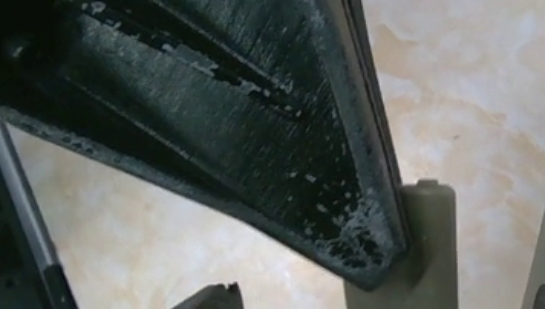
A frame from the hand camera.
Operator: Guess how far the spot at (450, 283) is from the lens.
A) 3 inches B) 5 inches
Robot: B
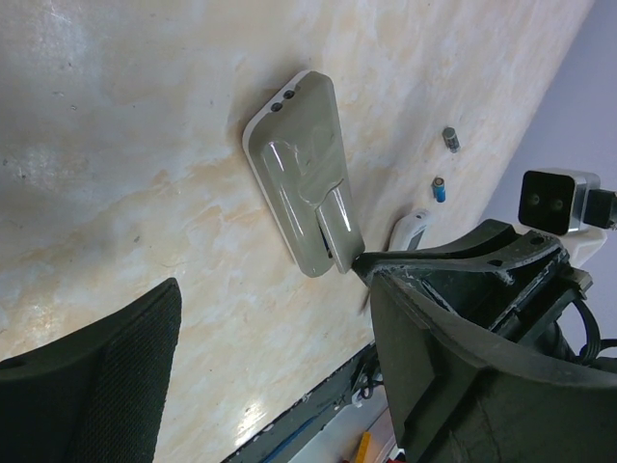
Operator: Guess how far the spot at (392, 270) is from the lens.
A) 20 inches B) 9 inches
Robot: B
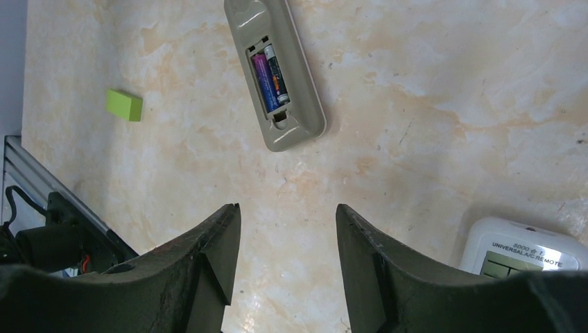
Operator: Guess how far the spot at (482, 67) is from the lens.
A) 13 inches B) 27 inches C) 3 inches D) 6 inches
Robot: D
